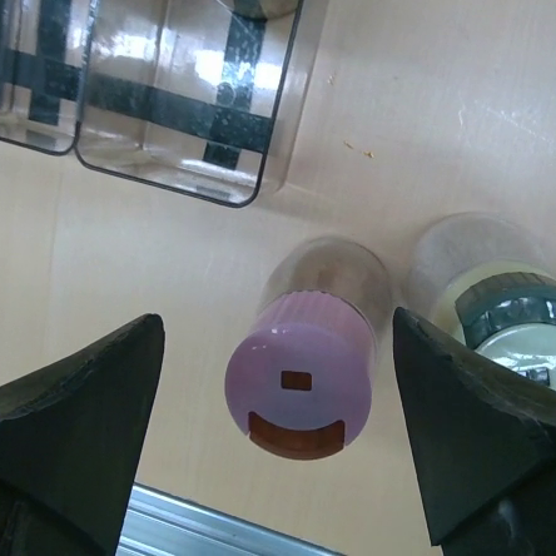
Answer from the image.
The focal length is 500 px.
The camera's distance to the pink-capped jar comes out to 5.9 inches.
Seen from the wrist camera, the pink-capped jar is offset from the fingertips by 0.3 inches to the right.
